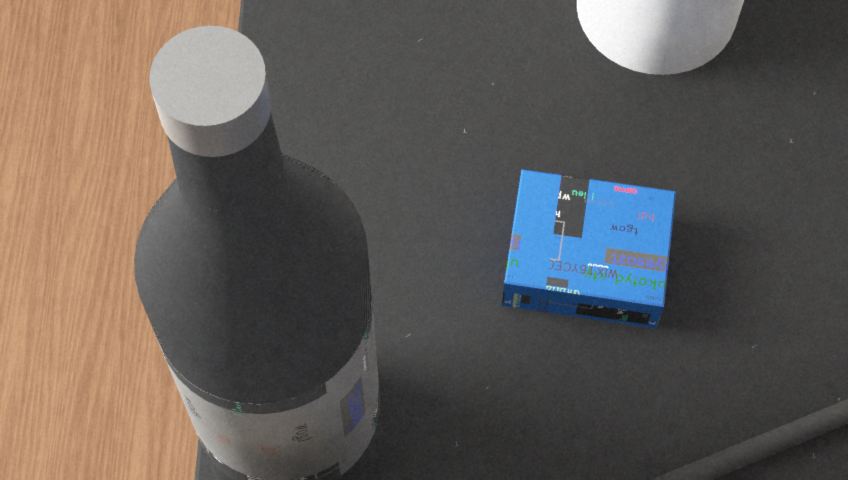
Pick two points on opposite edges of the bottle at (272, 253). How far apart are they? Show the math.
Real span ~ 7.5 cm
Edges: (134, 264), (367, 246)
Span in the image = sqrt((367 - 134)**2 + (264 - 246)**2) = 234 px
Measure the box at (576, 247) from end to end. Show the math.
Real span ~ 6.8 cm
Edges: (511, 238), (668, 260)
Span in the image = sqrt((668 - 511)**2 + (260 - 238)**2) = 159 px
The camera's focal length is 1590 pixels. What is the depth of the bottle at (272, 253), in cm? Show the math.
Distance = focal length * real span / span in the image = 1590 * 7.5 / 234 = 51.0 cm
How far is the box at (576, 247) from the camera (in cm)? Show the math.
Distance = focal length * real span / span in the image = 1590 * 6.8 / 159 = 68.0 cm
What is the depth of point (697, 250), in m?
0.721
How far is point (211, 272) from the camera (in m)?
0.474
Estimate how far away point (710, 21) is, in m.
0.724
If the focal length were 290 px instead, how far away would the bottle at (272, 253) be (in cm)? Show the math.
Distance = focal length * real span / span in the image = 290 * 7.5 / 234 = 9.3 cm
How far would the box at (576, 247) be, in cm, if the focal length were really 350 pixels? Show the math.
Distance = focal length * real span / span in the image = 350 * 6.8 / 159 = 15.0 cm
